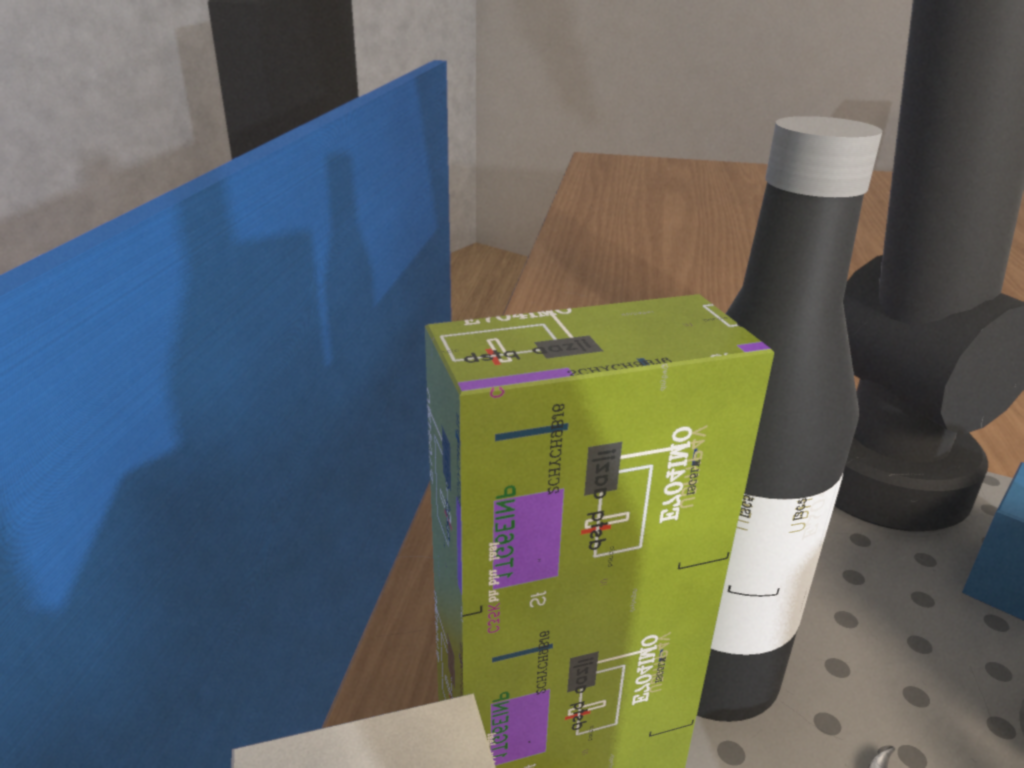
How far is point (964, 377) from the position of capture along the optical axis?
0.38 m

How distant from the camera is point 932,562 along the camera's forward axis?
0.41m

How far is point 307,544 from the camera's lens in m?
0.82

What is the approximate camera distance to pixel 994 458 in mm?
494

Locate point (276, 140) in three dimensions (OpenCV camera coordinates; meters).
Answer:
(-0.209, -0.217, 0.690)

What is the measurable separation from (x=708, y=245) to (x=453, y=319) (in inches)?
80.88

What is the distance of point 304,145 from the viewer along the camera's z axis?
71.1 cm

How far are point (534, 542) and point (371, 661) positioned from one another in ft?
0.54

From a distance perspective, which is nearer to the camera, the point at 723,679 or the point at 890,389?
the point at 723,679

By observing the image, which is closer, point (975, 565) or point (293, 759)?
point (293, 759)

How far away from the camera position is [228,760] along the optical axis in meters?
0.69

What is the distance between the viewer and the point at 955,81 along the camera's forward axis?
0.32 metres

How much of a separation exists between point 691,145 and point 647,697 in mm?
2768

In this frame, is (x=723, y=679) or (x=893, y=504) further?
(x=893, y=504)

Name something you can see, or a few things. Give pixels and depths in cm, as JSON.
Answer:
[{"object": "bottle", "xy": [795, 404], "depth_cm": 24.8}]

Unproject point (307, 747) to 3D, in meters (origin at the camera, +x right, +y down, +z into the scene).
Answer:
(-0.057, 0.101, 0.215)

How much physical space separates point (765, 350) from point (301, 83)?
1.59m

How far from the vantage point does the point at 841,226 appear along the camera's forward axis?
0.23m
